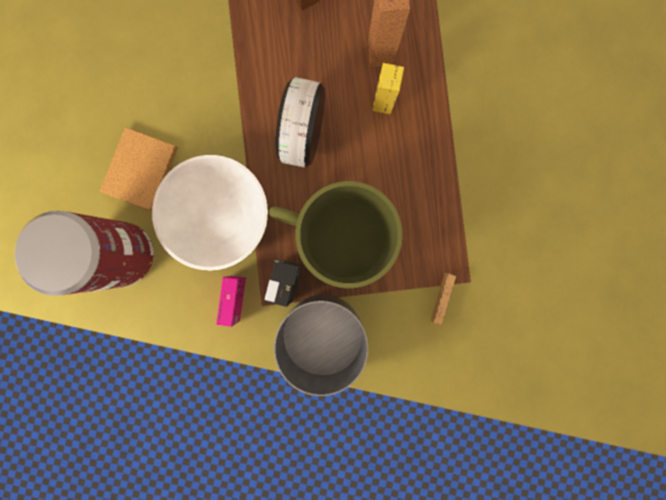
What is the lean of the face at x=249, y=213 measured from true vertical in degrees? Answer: 57
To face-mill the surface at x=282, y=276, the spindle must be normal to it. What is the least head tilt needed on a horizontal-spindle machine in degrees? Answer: 90
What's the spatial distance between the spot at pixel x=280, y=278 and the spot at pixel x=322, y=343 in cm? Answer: 10.0
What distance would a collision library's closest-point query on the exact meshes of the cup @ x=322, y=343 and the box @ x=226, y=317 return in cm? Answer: 5.0
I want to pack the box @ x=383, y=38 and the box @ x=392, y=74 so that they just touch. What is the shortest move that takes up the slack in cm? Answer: 2.7
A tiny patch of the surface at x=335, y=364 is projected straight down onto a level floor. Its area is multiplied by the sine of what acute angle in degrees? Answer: 90
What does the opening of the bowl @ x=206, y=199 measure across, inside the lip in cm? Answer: 11.5
